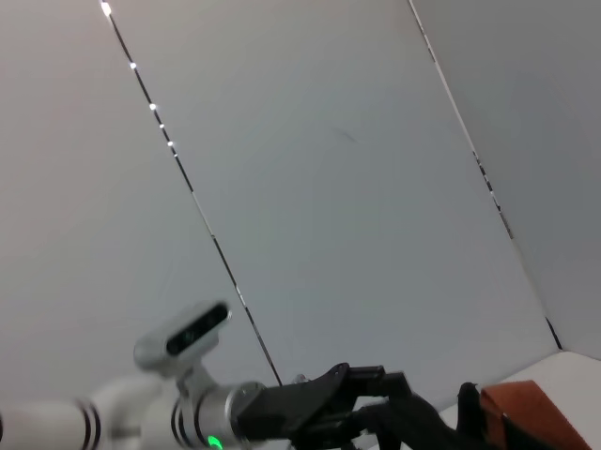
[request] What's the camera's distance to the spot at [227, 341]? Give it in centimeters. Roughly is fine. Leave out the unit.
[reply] 82
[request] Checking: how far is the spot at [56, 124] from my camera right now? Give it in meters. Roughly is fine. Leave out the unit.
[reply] 0.77
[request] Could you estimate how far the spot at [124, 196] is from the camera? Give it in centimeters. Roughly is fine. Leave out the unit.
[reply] 79
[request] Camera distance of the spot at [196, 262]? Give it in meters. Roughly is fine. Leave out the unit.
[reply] 0.81
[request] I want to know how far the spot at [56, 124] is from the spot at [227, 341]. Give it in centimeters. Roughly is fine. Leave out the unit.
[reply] 38
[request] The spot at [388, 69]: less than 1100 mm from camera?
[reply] yes
